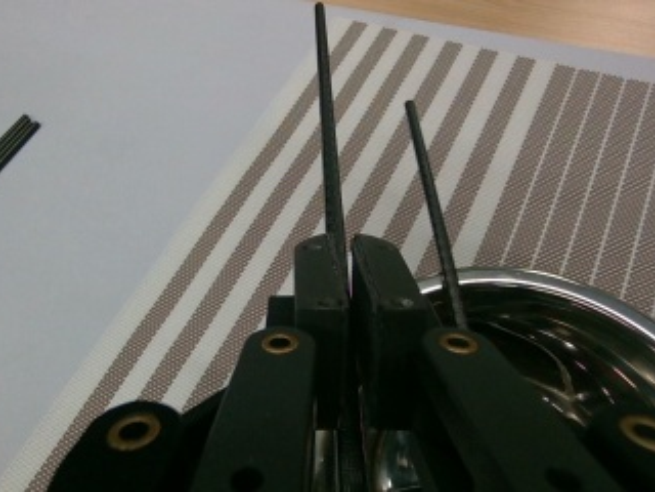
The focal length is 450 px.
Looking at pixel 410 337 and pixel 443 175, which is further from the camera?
pixel 443 175

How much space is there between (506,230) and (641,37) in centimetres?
18.1

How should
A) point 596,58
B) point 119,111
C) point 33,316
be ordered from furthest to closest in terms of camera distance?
point 119,111 → point 596,58 → point 33,316

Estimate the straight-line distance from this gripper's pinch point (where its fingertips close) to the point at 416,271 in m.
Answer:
0.113

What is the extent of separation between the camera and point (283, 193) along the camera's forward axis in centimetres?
24.9

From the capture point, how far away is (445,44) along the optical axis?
29.1cm

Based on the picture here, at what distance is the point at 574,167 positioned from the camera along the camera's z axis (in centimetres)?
23.6

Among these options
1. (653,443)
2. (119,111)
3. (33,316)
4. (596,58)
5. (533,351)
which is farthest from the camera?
(119,111)

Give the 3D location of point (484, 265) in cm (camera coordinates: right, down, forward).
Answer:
(7.4, 0.9, 21.6)

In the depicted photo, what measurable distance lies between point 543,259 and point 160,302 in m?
0.189

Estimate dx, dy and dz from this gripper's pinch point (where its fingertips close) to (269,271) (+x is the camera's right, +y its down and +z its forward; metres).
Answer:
(-0.033, 0.007, 0.114)

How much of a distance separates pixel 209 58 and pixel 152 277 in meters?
0.171

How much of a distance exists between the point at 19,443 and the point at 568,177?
29.8 centimetres

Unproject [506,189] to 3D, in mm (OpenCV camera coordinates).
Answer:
(92, -29, 234)

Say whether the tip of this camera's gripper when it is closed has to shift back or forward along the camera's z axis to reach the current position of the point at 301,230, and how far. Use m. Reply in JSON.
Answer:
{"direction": "forward", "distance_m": 0.124}

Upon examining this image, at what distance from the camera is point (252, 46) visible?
0.314 metres

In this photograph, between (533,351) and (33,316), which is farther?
(33,316)

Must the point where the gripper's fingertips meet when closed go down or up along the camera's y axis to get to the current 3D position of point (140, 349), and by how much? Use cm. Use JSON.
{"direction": "down", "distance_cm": 4.5}

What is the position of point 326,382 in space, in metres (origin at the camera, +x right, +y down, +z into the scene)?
(0.000, 0.023, 0.076)

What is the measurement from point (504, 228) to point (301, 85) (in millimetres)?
155

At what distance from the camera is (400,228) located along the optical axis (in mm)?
230

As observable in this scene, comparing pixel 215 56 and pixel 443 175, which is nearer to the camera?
pixel 443 175

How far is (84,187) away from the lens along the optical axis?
270 mm

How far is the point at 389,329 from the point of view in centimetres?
7.3

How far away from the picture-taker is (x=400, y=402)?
0.075 meters

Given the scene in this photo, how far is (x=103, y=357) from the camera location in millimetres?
215

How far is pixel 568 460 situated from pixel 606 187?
0.219 meters
